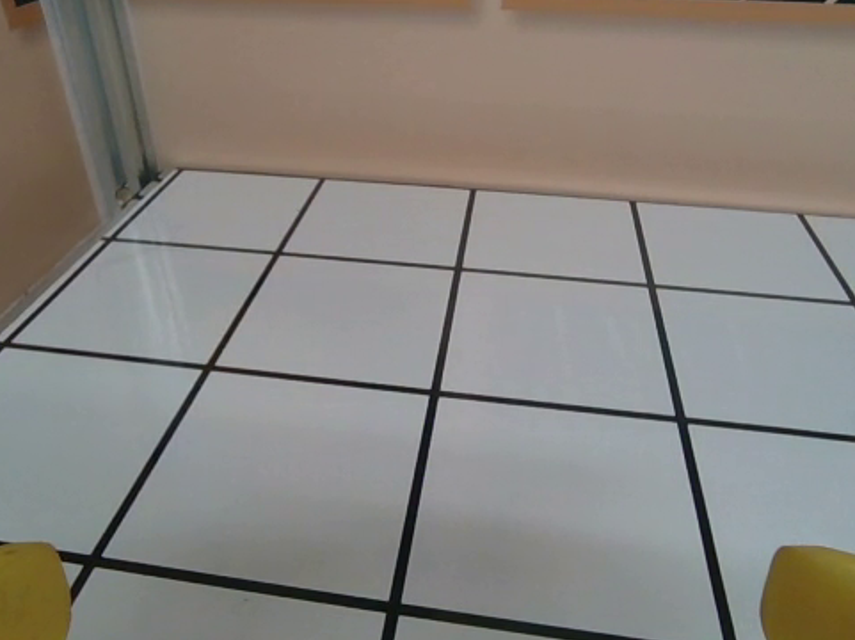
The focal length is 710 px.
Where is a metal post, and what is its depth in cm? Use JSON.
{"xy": [96, 38], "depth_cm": 45.6}
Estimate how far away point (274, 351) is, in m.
0.317
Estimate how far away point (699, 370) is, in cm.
30.6
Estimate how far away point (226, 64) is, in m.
0.478
